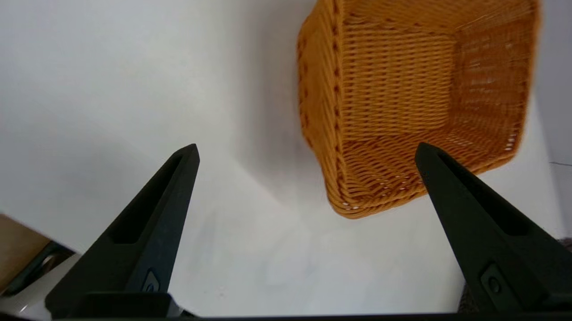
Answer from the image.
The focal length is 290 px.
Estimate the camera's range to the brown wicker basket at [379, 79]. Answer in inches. 13
